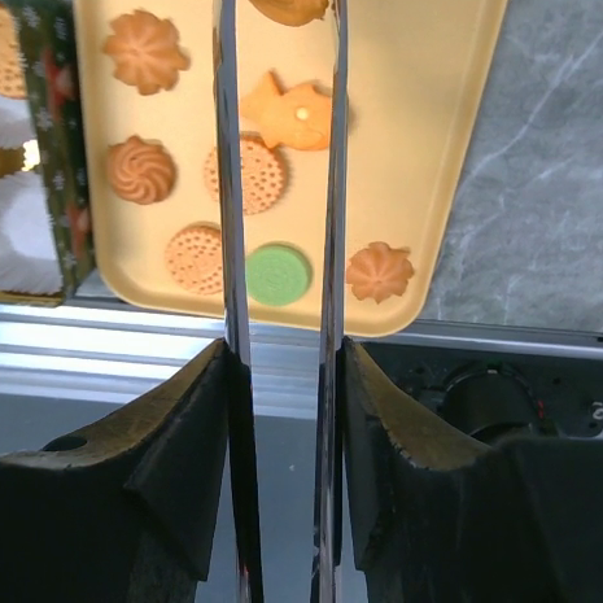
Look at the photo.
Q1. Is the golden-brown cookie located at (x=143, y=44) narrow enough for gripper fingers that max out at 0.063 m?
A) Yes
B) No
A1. A) Yes

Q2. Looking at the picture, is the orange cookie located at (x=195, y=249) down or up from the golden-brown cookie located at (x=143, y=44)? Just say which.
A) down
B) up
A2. A) down

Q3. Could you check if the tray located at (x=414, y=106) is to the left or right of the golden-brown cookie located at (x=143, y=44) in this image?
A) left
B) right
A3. B) right

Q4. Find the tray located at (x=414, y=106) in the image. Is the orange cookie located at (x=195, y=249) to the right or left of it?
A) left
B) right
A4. A) left

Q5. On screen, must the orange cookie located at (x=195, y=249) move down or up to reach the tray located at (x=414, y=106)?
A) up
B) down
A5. A) up

